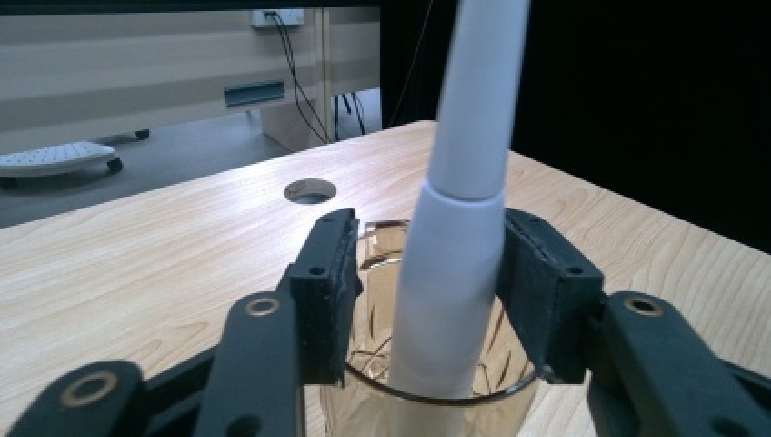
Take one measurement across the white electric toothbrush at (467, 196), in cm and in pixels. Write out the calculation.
Real size ≈ 1.7 cm
Endpoints: (423, 188), (502, 203)
Size in pixels = sqrt((502 - 423)^2 + (203 - 188)^2) = 80 px
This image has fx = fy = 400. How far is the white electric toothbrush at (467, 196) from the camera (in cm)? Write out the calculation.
Distance = focal length * real size / size in pixels = 400 * 1.7 / 80 = 8.5 cm
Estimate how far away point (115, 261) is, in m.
0.280
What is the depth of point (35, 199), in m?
1.348
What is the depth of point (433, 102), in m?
1.338
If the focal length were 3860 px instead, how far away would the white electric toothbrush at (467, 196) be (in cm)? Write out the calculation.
Distance = focal length * real size / size in pixels = 3860 * 1.7 / 80 = 82.0 cm
